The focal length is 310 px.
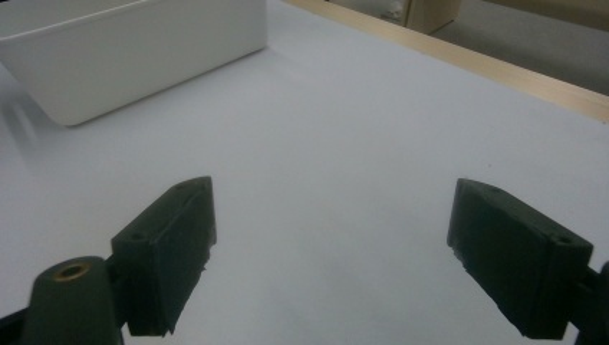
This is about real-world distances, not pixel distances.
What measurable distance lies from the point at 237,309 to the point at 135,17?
27.7 centimetres

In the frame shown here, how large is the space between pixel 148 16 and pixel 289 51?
6.80 inches

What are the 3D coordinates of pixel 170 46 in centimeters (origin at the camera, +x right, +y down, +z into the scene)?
(-14.1, -13.2, 32.7)

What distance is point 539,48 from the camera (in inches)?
71.09

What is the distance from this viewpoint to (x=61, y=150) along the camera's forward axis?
0.965 ft

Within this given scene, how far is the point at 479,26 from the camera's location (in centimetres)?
202.7

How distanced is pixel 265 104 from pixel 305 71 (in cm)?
7.9

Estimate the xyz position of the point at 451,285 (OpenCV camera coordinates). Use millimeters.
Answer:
(93, 72, 197)

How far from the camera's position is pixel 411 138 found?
29.1 cm

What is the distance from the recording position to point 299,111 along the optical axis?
12.78 inches

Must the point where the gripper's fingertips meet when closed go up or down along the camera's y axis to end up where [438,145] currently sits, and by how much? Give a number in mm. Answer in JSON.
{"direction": "up", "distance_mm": 30}

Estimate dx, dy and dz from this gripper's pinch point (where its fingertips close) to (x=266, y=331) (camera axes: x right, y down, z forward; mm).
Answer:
(-31, 87, 70)

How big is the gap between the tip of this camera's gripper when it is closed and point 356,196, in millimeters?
140

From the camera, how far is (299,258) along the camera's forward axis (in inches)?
8.41

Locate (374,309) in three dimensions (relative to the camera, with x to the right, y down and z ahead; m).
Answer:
(0.042, 0.083, 0.189)

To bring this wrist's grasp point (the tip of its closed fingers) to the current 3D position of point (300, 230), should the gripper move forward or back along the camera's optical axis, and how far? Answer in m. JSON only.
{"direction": "forward", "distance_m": 0.116}

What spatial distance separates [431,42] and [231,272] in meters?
0.434

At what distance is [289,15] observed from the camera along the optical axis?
1.608 feet

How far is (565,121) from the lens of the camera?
30.1 centimetres

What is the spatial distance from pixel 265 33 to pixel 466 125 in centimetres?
26.3

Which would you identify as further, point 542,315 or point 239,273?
point 239,273

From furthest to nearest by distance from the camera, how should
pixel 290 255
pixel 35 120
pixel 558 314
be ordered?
pixel 35 120, pixel 290 255, pixel 558 314

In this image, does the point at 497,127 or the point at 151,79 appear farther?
the point at 151,79

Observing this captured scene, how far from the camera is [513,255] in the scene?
0.072 m

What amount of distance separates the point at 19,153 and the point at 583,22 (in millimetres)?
1791

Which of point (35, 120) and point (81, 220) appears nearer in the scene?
point (81, 220)

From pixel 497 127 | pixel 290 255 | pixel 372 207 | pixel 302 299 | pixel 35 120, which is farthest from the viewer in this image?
pixel 35 120
